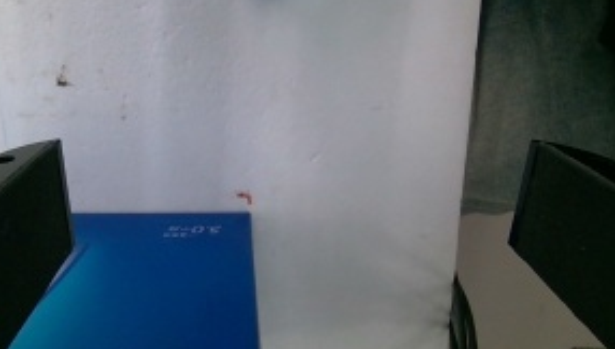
- I'd like to know the distance between the surface at (233, 46) and the surface at (613, 190). Measure in centimeters.
= 23.1
- I'd like to know the distance between the surface at (585, 22) and the surface at (209, 229). Measure in centimeters.
= 31.5
- I'd like to know the distance between the surface at (282, 48) and the surface at (69, 309). Measure in centimeters.
= 18.4
- camera to the surface at (209, 229) distance pls
Measure in centimeters.
= 27.8
- Looking at this photo, what's the depth of the surface at (613, 190)? Measure in centimeters.
= 8.2
